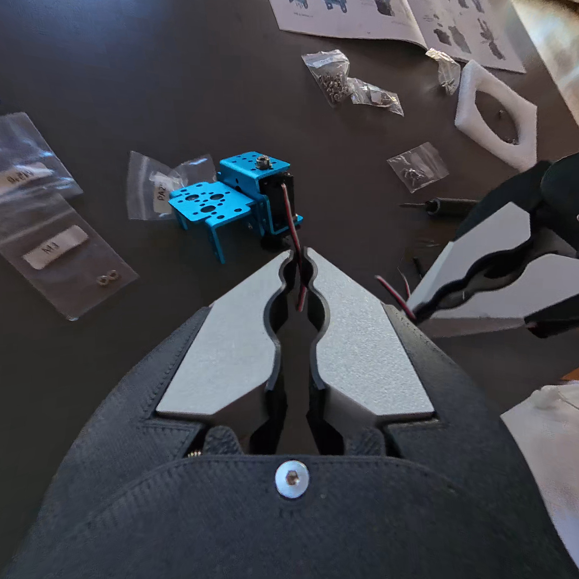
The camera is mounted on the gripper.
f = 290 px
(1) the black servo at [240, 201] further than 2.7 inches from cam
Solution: yes
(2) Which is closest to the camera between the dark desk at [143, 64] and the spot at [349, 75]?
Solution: the dark desk at [143, 64]
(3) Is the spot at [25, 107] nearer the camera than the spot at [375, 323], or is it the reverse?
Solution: the spot at [375, 323]
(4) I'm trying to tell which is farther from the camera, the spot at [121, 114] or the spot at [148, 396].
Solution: the spot at [121, 114]
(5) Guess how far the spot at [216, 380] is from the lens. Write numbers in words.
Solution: three inches
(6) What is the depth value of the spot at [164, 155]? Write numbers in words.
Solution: eight inches
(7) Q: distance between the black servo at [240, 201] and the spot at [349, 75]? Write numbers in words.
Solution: nine inches
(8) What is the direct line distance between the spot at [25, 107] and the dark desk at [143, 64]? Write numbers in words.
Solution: three inches
